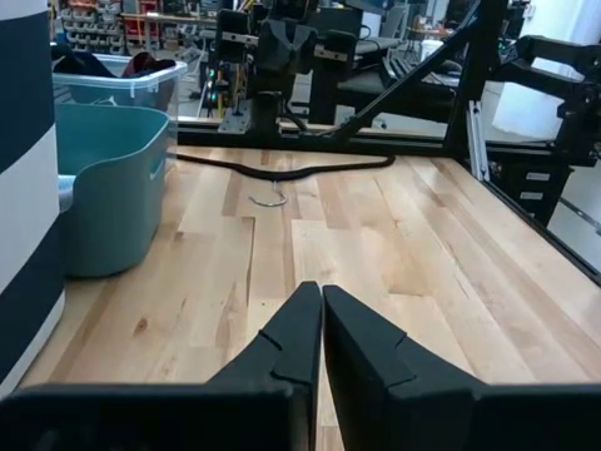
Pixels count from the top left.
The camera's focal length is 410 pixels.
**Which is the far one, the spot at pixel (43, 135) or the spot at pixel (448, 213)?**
The farther one is the spot at pixel (448, 213).

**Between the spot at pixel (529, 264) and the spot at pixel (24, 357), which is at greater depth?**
That would be the spot at pixel (529, 264).

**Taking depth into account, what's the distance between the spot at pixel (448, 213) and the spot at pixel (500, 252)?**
About 11.5 cm, straight-line.

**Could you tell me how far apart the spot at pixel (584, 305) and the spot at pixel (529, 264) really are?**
Looks like 7.8 cm.

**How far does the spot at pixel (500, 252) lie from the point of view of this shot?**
Estimated at 50.6 cm.

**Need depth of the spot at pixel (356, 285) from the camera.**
It's about 43.1 cm away.

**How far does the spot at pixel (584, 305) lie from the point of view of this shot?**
Depth: 41.1 cm.

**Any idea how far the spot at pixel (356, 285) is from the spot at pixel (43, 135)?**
Around 31.1 cm.

